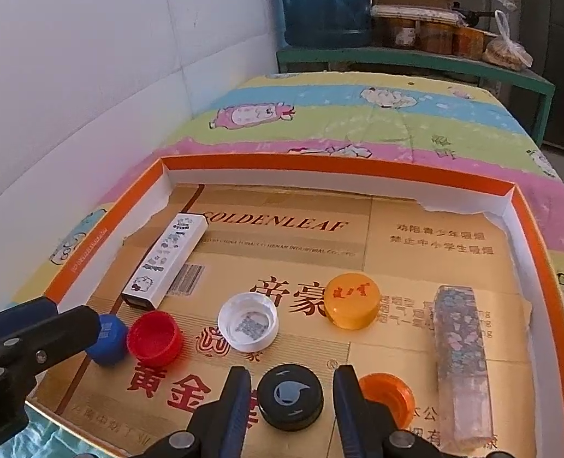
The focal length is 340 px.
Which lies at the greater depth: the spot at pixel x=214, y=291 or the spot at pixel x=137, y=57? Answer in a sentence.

Seen from the camera, of the spot at pixel x=214, y=291 and the spot at pixel x=137, y=57 the further one is the spot at pixel x=137, y=57.

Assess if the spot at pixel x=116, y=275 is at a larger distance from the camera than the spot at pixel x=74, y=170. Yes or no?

No.

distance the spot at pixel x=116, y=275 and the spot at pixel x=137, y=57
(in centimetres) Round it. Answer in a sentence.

Measured in 3D, the distance from the spot at pixel x=116, y=275 to the spot at pixel x=137, y=57 is 31 cm.

